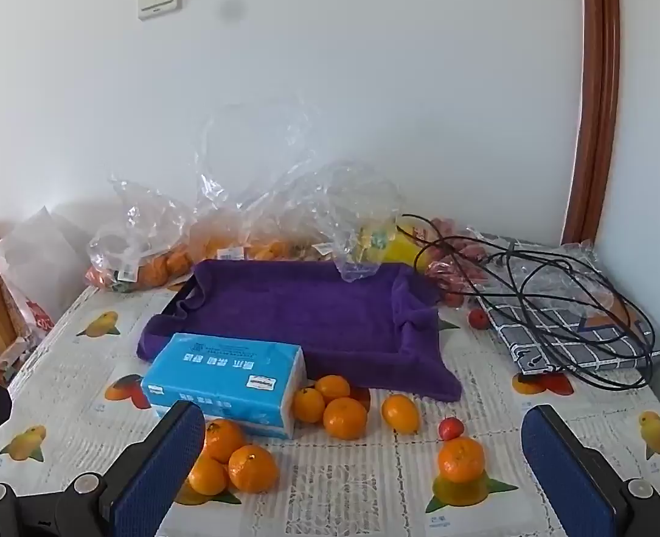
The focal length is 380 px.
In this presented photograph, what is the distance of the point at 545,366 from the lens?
367 mm

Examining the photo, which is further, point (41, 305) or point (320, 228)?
point (41, 305)

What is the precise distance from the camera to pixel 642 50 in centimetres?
38.0

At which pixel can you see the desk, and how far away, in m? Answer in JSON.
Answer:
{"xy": [357, 528], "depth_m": 0.245}

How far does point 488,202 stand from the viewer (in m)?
0.664

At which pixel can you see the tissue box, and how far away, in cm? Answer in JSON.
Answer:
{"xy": [226, 377], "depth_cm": 33.4}

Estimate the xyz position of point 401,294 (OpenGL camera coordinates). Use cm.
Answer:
(9.3, -3.4, -48.3)

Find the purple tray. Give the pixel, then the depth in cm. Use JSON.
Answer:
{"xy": [308, 310], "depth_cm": 52.1}

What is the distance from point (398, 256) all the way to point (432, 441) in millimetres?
312

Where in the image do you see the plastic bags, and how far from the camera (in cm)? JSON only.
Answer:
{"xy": [235, 223], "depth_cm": 57.5}

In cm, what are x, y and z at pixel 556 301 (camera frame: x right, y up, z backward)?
(32.7, -4.3, -47.2)

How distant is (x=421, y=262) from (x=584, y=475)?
1.672 feet

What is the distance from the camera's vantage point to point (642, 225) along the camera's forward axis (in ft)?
1.515

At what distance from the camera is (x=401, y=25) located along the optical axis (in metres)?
0.523

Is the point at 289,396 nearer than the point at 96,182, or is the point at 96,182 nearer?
the point at 289,396

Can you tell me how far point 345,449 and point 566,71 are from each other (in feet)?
2.326

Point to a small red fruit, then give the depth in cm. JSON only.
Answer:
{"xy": [451, 428], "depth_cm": 31.3}

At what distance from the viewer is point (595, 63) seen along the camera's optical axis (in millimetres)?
471

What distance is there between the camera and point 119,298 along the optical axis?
0.579m

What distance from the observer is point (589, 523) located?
5.5 cm

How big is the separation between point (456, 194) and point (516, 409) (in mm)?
434

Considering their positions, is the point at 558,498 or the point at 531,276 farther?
the point at 531,276

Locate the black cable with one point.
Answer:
[558, 297]
